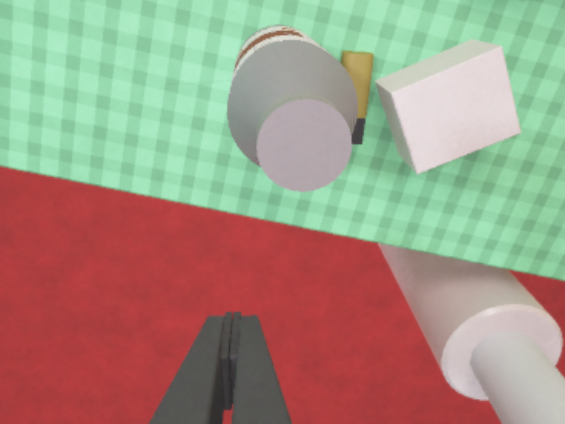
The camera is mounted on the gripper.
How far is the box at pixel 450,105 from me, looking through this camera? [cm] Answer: 27.9 centimetres
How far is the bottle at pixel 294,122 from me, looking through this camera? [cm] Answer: 15.5 centimetres
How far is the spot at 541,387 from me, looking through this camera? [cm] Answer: 31.6 centimetres
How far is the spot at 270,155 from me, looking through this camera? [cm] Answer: 15.9 centimetres
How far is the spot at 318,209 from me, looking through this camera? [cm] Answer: 34.5 centimetres
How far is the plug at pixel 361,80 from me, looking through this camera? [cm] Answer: 29.6 centimetres
